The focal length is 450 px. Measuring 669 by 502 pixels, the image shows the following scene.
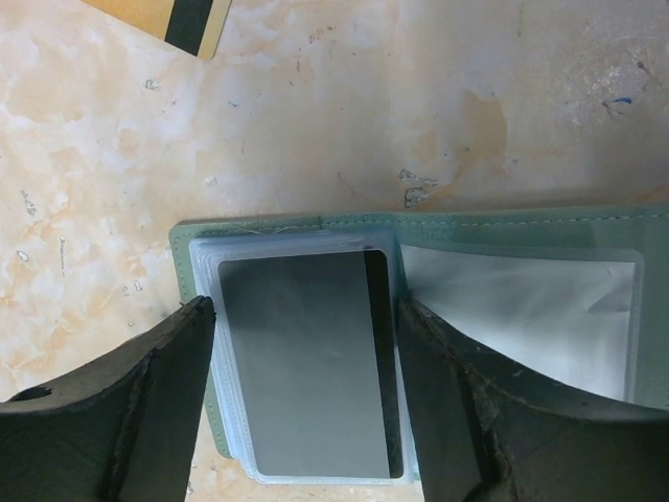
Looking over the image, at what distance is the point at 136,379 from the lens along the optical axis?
8.1 cm

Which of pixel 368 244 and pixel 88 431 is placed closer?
pixel 88 431

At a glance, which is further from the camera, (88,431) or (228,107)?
(228,107)

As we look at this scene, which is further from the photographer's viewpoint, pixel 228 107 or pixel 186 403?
pixel 228 107

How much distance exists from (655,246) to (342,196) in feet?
0.296

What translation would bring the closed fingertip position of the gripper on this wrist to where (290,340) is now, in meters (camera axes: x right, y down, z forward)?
(-0.006, 0.011, 0.005)

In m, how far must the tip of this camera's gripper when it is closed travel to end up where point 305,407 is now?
0.039

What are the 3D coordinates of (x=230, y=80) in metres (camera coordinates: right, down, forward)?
(-0.034, -0.055, 0.144)

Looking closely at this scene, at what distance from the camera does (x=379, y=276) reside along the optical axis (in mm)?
141

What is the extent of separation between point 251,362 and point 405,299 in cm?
5.9

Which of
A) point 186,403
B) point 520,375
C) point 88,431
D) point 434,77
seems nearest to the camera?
point 88,431

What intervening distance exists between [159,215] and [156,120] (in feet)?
0.114

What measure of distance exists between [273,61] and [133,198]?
0.074 meters

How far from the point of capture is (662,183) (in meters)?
0.127

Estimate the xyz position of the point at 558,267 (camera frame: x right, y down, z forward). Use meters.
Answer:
(0.066, 0.005, 0.137)

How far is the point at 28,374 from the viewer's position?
21.0 cm

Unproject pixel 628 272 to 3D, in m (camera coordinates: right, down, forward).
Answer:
(0.084, 0.006, 0.134)

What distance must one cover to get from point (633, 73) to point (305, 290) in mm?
108

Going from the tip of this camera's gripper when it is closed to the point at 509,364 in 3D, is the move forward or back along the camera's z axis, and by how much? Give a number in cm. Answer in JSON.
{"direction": "back", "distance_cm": 5.5}

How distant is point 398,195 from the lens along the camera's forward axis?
0.144m

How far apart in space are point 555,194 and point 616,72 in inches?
1.33

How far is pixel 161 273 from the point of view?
0.173 metres

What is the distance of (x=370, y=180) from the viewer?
14.4 centimetres

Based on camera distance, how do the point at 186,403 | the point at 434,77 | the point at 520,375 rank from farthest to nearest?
1. the point at 434,77
2. the point at 186,403
3. the point at 520,375

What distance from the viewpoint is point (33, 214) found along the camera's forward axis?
0.587 ft

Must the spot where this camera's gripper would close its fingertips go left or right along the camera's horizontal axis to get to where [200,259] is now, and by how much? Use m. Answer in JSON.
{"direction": "left", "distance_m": 0.037}

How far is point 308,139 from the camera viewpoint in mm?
144
